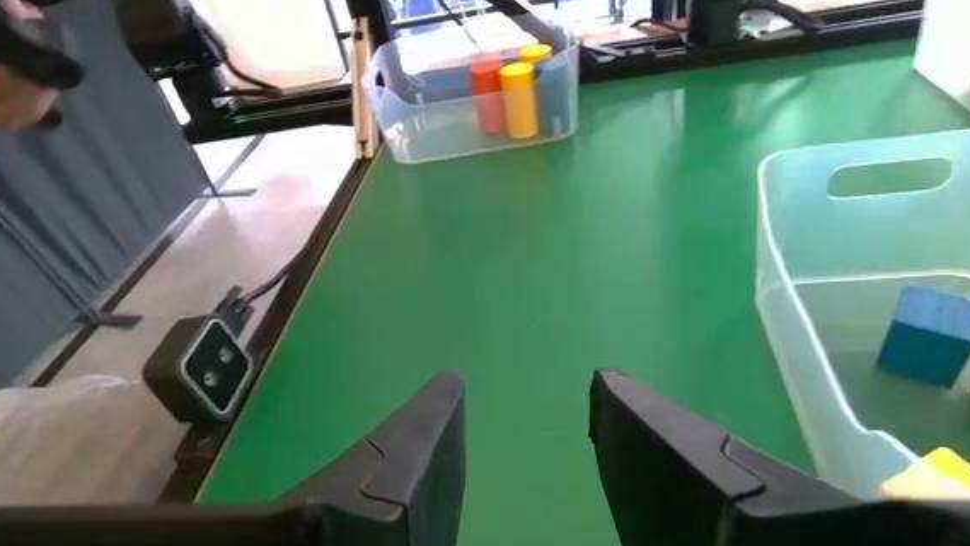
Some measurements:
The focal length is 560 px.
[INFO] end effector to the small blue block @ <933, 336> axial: 0.120 m
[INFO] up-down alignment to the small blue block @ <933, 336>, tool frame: 0.044 m down
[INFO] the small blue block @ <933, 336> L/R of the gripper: Right
